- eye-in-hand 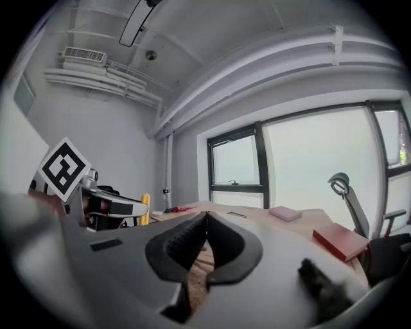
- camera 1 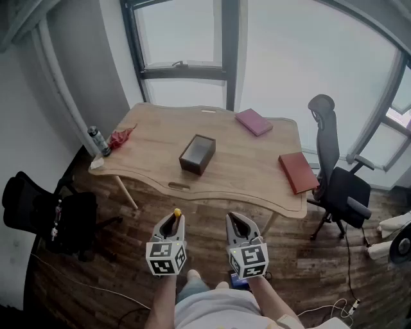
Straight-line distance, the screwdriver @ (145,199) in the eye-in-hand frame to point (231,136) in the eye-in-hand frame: 1.5 meters.
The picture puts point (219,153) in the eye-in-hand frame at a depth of 1.7 meters.
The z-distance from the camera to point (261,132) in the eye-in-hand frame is 1.1 meters.
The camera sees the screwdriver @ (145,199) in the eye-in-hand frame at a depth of 0.2 meters.
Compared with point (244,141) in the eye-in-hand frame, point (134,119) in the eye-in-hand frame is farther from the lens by 0.3 meters.
